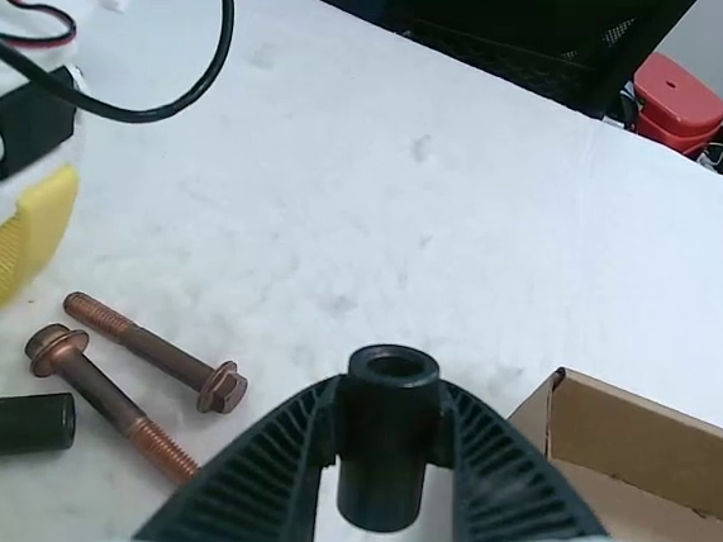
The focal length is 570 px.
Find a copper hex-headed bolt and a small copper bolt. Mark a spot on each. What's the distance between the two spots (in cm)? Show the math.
Copper hex-headed bolt: at (55, 350), depth ~ 19.5 cm
Small copper bolt: at (220, 385), depth ~ 20.7 cm
Difference in the image plane ~ 5.4 cm
Depth difference = 20.7 - 19.5 = 1.2 cm
Total distance = sqrt(difference in the image plane**2 + depth difference**2) = sqrt(5.4**2 + 1.2**2) = 5.5 cm
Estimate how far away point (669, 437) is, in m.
0.23
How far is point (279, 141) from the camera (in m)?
0.33
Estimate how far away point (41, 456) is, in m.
0.19
